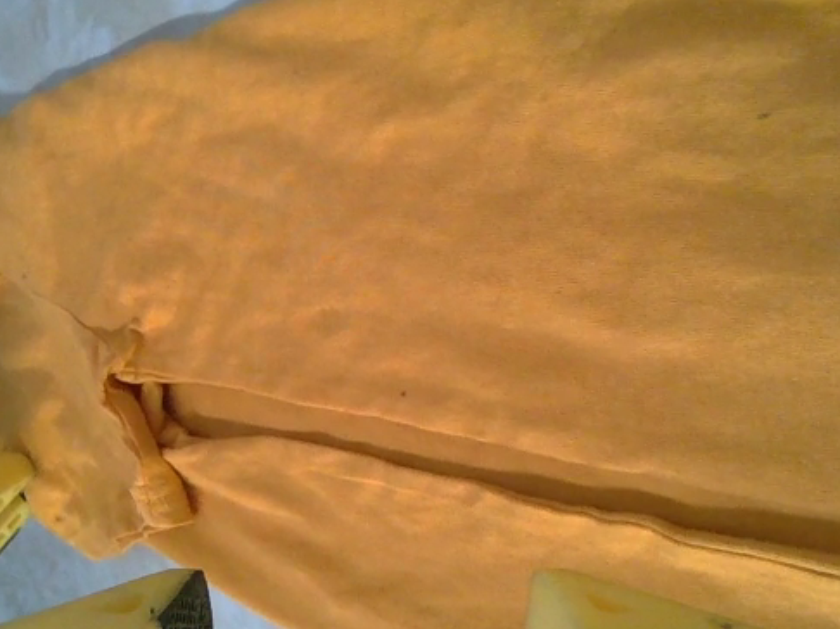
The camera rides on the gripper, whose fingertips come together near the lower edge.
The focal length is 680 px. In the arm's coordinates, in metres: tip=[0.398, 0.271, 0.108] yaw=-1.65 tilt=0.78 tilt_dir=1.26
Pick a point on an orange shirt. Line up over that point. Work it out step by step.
Orange shirt: pixel (502, 184)
Going straight down, the gripper lands at: (638, 415)
Offset right in the picture ≈ -0.038 m
Offset up in the picture ≈ 0.051 m
Picture right, in the arm's axes = (cos(yaw), sin(yaw)) = (cos(-1.65), sin(-1.65)) = (-0.079, -0.997)
Picture up, in the arm's axes = (-sin(yaw), cos(yaw)) = (0.997, -0.079)
Move = offset right * picture right + offset up * picture up = -0.038 * (-0.079, -0.997) + 0.051 * (0.997, -0.079) = (0.054, 0.034) m
New position = tip + move = (0.398, 0.271) + (0.054, 0.034) = (0.452, 0.305) m
Distance to move = sqrt(0.054^2 + 0.034^2) = 0.064 m
Lined up before the move (within 0.02 m)? 0.064 >= 0.02, so no
